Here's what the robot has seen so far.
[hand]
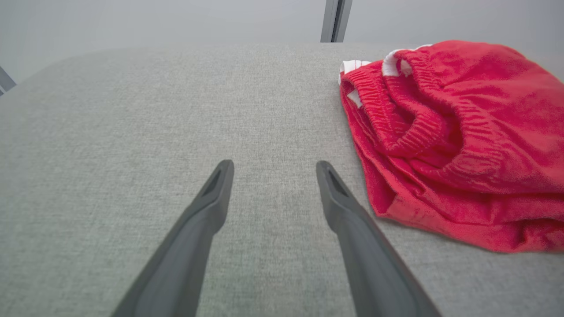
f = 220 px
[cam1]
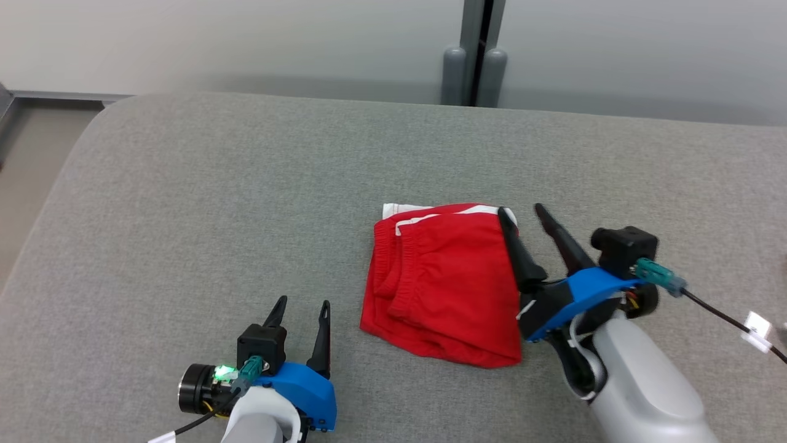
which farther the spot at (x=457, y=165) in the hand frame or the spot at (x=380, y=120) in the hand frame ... spot at (x=380, y=120) in the hand frame
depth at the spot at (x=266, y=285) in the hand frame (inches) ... 4.1
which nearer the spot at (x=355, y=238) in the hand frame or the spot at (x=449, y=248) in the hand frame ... spot at (x=355, y=238) in the hand frame
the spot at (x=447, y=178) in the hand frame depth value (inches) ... 4.3
